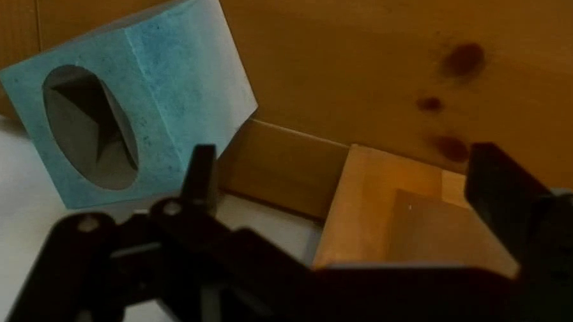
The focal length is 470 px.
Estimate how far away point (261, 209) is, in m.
0.45
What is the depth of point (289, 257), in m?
0.09
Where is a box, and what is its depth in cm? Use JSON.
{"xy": [148, 85], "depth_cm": 27.6}
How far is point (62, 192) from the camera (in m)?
0.33
